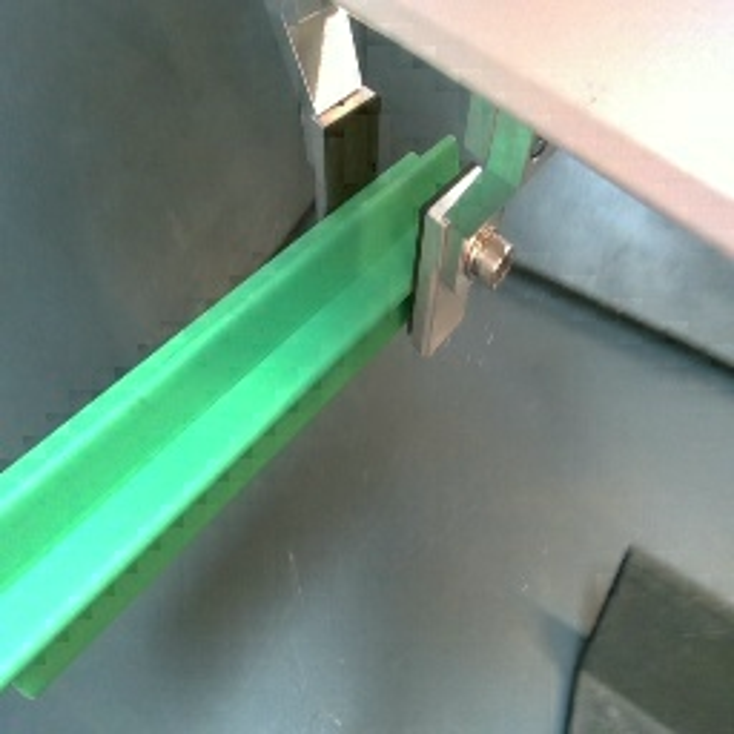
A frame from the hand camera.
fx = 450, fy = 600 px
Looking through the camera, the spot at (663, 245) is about 240 millimetres away.
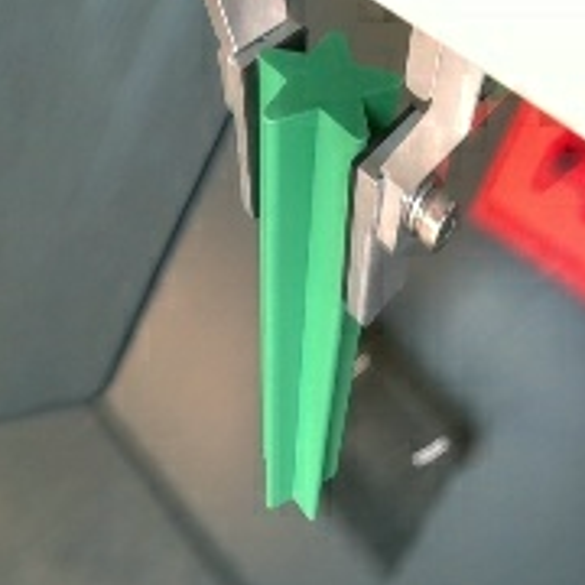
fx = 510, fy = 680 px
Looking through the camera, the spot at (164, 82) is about 425 millimetres away.
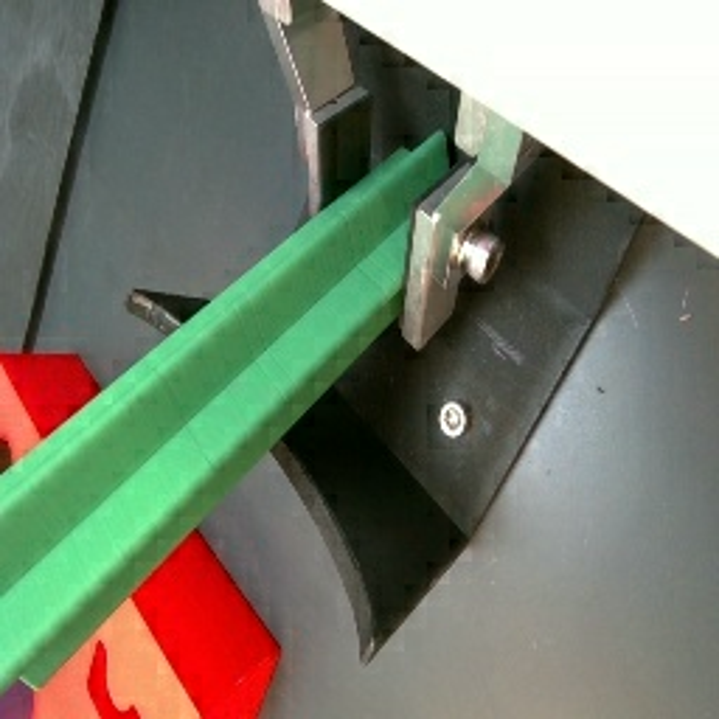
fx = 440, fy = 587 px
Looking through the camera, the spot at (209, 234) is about 242 millimetres away.
